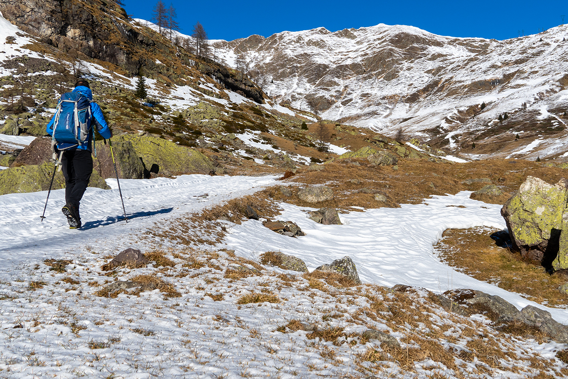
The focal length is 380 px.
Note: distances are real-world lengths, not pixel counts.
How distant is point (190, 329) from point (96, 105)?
8.10 meters

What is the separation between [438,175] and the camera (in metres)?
38.6

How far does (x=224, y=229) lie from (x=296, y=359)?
9391 millimetres

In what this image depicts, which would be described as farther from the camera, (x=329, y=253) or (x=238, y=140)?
(x=238, y=140)

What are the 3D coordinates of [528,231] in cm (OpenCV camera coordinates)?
(1180, 202, 1734)

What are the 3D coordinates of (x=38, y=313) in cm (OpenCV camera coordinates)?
(-371, 187, 646)

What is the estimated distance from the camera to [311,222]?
67.8 ft

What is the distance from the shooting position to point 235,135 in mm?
68299

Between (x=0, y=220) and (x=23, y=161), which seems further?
(x=23, y=161)

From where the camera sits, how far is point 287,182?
103ft

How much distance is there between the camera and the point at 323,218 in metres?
21.2

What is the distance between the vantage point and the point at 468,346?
8.11 metres

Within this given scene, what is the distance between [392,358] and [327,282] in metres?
4.04

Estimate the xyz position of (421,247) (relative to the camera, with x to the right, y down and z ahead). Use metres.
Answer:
(7.13, 2.96, 19.14)

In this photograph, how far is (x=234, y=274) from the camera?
10107mm

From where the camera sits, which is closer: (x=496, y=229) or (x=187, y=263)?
(x=187, y=263)

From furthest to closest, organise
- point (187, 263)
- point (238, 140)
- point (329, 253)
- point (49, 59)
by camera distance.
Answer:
point (49, 59) > point (238, 140) > point (329, 253) > point (187, 263)

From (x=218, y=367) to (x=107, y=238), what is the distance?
723cm

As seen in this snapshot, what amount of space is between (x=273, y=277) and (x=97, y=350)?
17.8 ft

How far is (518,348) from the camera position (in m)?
8.55

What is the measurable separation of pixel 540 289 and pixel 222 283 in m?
13.3

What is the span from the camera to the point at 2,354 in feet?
16.8

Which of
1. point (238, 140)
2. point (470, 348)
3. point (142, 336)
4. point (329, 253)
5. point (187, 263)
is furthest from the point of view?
point (238, 140)
